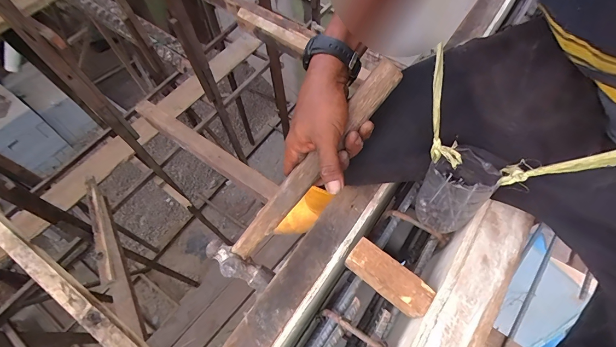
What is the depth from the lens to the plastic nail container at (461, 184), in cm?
38.7
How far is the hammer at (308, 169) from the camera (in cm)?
37.7
